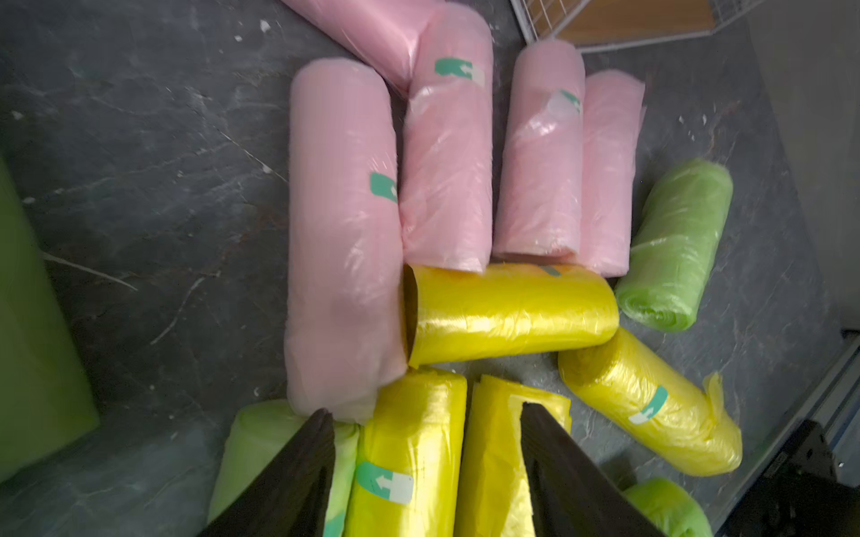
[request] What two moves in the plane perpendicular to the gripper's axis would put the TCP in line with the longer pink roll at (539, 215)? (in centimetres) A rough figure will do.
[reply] 6 to the right, 3 up
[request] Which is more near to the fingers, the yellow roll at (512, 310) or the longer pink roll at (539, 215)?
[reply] yellow roll
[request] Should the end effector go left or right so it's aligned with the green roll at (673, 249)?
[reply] right
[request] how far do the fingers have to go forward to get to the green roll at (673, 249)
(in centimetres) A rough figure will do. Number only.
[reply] 13
